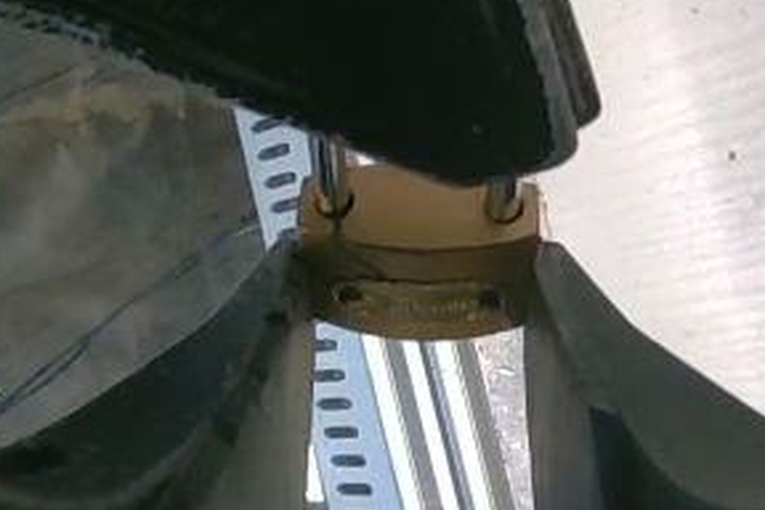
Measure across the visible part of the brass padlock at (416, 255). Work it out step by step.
Physical span ≈ 2.9 cm
Edge pixels: (301, 240), (530, 270)
Span in pixels = sqrt((530 - 301)^2 + (270 - 240)^2) = 231 px
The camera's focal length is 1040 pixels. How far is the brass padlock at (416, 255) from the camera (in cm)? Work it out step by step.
Distance = focal length * physical span / span in pixels = 1040 * 2.9 / 231 = 13.1 cm
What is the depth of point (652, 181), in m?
0.299
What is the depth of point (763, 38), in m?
0.275
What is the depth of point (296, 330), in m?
0.106
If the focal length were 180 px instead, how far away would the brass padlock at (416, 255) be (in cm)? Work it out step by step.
Distance = focal length * physical span / span in pixels = 180 * 2.9 / 231 = 2.3 cm
